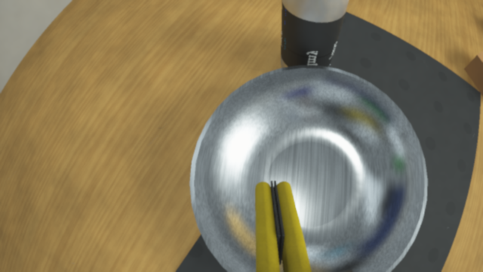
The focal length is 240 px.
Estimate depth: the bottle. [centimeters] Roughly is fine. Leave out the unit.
16
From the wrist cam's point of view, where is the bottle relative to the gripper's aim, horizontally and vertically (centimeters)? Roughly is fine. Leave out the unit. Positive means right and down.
+3, -8
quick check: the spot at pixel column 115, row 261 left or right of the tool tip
left
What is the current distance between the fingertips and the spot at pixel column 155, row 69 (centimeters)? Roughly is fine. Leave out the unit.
21
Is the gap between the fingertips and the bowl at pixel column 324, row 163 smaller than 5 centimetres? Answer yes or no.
No.
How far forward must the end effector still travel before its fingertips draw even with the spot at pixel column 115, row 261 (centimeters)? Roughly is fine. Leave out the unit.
3
